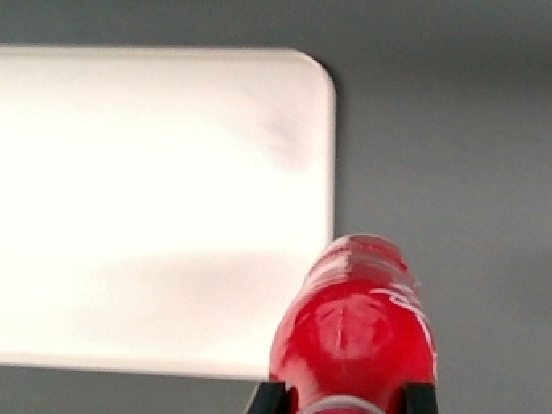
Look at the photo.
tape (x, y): Tape not visible
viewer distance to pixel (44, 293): 56.9cm
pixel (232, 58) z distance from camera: 51.1cm
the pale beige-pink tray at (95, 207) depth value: 55.0cm
